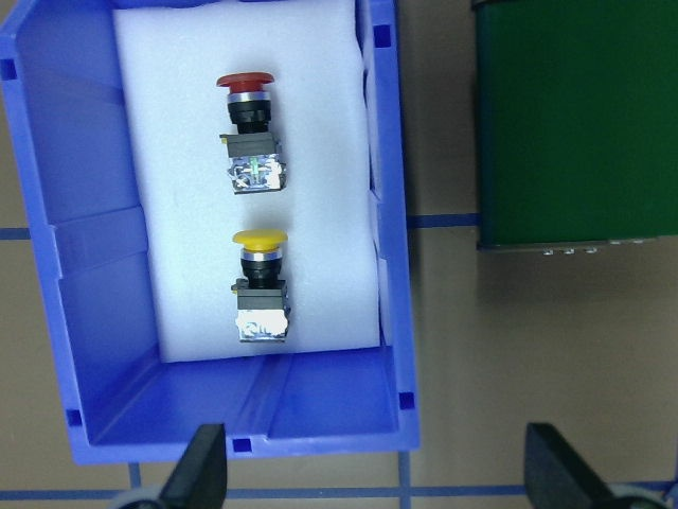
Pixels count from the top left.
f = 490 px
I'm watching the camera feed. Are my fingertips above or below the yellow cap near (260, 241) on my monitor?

Below.

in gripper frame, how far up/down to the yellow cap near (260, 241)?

Up 4.8 centimetres.

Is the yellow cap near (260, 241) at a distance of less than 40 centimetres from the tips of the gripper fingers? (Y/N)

Y.

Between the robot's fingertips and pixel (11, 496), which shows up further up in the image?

The robot's fingertips.

